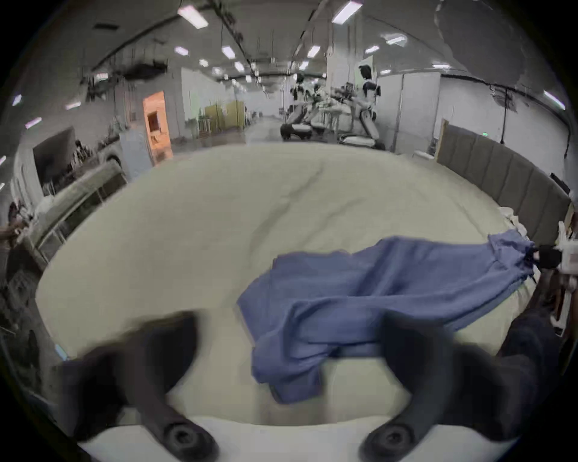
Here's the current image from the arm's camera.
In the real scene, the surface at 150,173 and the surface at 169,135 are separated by 6934 millimeters, point to point.
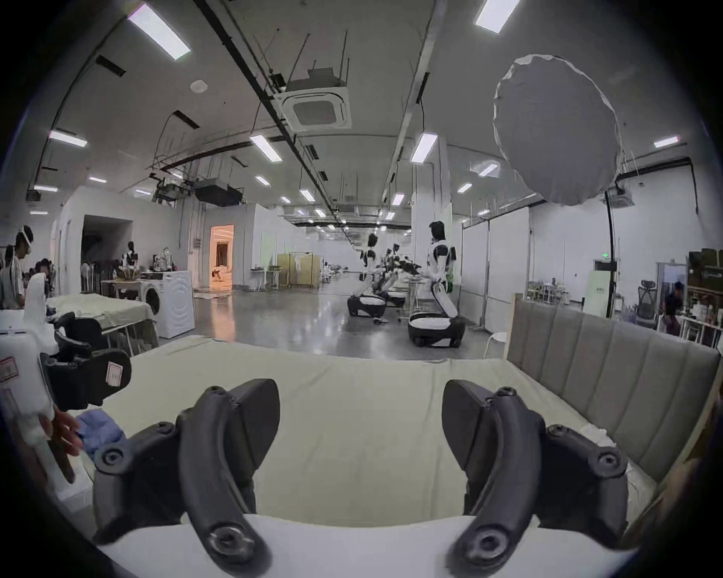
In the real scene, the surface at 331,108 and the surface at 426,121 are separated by 3678 millimeters, point to point.
